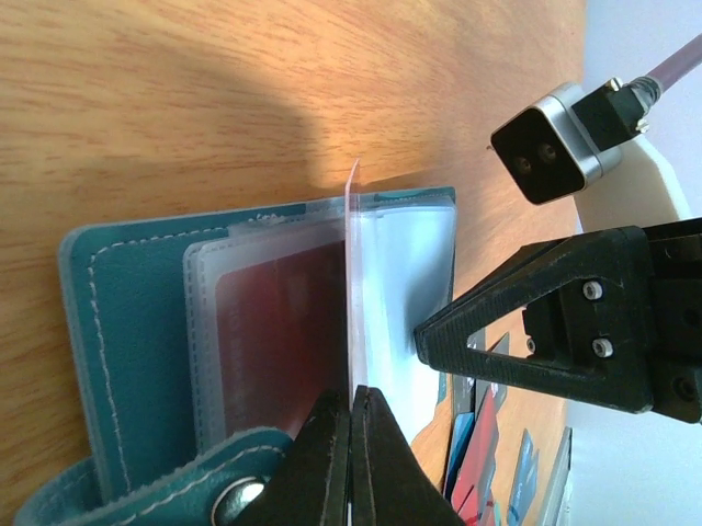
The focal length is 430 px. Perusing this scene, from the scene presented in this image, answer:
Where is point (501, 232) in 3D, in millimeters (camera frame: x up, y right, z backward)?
(18, 106, -294)

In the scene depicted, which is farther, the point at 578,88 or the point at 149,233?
the point at 578,88

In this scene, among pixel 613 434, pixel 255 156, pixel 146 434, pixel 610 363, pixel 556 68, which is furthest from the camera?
pixel 613 434

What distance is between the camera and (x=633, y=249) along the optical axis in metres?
0.151

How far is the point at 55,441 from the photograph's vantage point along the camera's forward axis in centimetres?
7.3

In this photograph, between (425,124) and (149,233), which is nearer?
(149,233)

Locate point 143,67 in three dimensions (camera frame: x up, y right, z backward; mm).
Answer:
(37, -39, -81)

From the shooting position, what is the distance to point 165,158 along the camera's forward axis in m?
0.087

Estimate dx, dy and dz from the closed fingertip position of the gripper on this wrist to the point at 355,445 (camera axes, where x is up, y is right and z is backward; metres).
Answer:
(0.003, 0.001, 0.025)

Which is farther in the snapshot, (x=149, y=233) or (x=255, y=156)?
(x=255, y=156)

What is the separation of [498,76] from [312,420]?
25.7 cm

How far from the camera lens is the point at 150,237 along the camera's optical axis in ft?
0.266

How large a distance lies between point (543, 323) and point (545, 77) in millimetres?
285

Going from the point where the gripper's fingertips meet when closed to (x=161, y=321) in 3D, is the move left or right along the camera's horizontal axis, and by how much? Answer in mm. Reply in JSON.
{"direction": "left", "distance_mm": 36}

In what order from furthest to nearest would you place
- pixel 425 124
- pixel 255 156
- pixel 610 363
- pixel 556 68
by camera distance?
pixel 556 68, pixel 425 124, pixel 610 363, pixel 255 156

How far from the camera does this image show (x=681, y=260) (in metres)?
0.148

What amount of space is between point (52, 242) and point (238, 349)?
0.042 m

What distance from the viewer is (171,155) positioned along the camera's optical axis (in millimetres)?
88

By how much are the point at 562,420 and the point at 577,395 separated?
1.891ft

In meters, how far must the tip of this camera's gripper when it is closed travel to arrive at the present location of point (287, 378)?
0.022

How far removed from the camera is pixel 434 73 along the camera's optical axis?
188 mm

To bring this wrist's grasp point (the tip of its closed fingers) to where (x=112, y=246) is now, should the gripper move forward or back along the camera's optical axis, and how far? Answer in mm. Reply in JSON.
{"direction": "back", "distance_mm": 20}

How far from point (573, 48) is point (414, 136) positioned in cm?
43.5

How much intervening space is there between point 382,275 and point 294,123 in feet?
0.185

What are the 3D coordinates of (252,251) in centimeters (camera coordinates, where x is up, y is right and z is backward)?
(0.2, -2.2, -9.9)

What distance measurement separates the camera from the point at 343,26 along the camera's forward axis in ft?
0.435

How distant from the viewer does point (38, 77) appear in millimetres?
68
